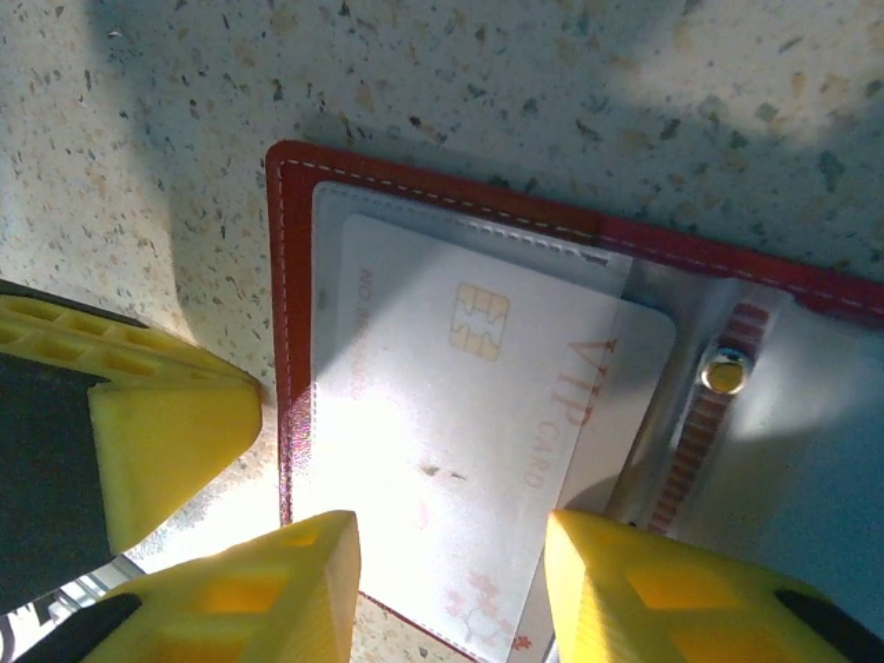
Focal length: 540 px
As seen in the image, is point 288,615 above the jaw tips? No.
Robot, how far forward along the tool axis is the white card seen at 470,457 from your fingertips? Approx. 0.3 inches.
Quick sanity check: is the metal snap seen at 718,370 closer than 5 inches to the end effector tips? Yes
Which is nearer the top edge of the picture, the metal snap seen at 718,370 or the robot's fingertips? The metal snap seen at 718,370.
